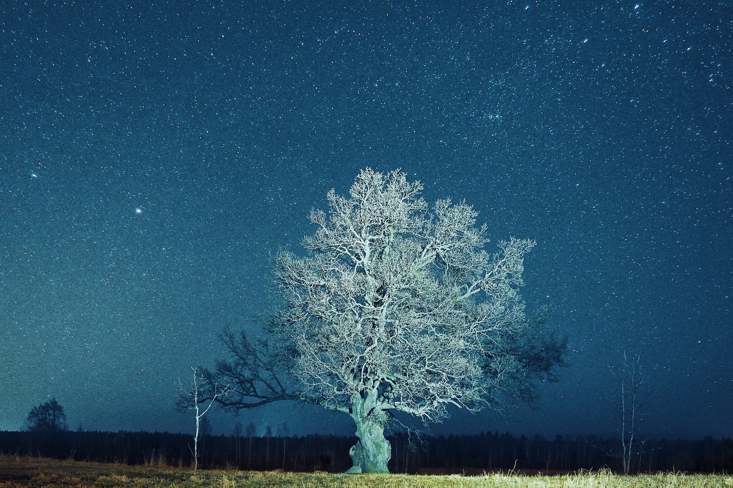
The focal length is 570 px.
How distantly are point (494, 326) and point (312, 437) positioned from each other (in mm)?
42304

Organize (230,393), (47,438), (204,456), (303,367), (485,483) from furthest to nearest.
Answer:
(47,438)
(204,456)
(230,393)
(303,367)
(485,483)

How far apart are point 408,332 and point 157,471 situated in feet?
29.0

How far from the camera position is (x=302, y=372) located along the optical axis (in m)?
19.1

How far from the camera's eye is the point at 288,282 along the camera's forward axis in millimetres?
21568

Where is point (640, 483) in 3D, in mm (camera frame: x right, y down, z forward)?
(6208, 5435, 12813)

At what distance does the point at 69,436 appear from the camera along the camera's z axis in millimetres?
56281

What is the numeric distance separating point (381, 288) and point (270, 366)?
577 centimetres

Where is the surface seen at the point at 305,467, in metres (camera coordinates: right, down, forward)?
(-3.56, 13.03, 32.79)

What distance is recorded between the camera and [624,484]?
12475mm

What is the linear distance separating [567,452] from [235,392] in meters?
40.8

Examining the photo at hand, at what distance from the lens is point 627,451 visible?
24.3 m

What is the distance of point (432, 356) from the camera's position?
63.7ft

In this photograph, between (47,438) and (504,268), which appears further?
(47,438)

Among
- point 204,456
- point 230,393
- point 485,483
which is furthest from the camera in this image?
point 204,456

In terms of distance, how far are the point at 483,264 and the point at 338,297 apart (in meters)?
5.58

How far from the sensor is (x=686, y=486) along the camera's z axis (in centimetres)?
1198

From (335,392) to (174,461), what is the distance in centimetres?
1628

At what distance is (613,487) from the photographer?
1167 centimetres

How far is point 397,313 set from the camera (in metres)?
19.5

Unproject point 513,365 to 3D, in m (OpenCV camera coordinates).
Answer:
(5.64, 4.67, 21.77)

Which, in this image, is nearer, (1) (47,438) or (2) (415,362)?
(2) (415,362)

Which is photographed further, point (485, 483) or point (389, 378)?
point (389, 378)
